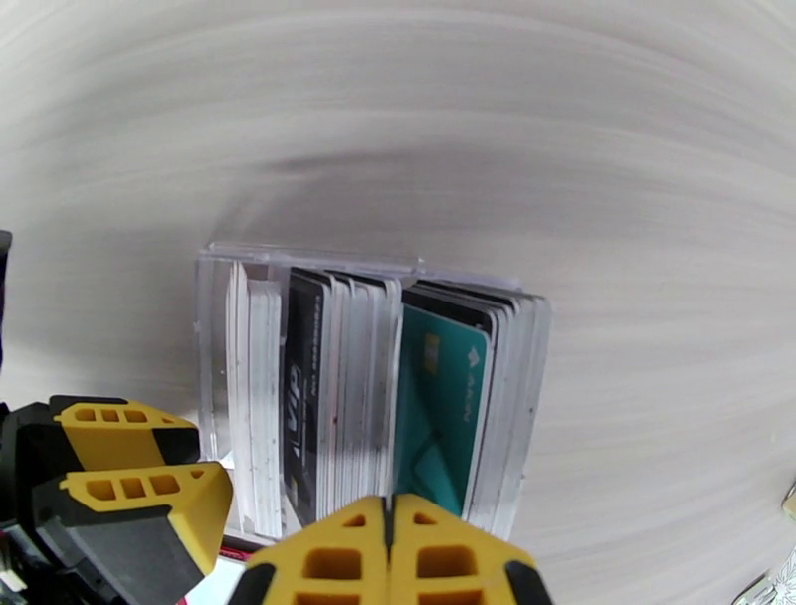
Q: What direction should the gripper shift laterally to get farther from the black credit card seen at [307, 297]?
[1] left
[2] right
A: 2
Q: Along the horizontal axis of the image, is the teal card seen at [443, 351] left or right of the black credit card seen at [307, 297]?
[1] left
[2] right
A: 2
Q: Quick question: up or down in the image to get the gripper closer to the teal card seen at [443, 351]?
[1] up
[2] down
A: 1
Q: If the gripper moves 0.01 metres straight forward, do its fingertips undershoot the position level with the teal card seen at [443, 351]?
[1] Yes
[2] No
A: 1
